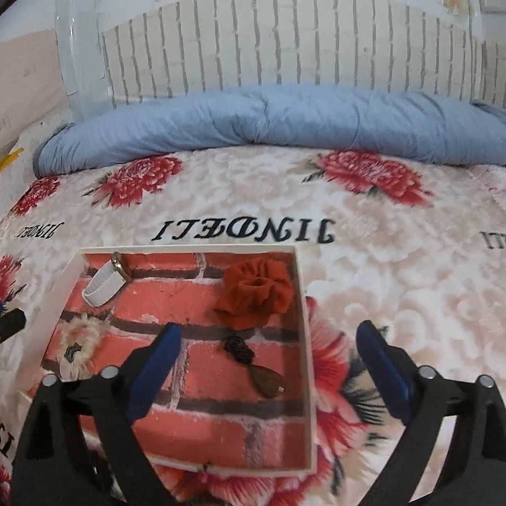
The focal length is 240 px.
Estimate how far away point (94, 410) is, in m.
0.048
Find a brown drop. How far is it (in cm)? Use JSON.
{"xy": [262, 373], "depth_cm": 20.0}
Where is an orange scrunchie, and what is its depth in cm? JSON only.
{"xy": [255, 295], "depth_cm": 19.8}
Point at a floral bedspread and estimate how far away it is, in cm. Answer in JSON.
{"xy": [422, 272], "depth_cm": 27.3}
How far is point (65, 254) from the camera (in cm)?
32.8
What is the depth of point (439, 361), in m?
0.189
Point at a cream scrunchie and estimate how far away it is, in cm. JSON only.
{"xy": [78, 346], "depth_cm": 18.7}
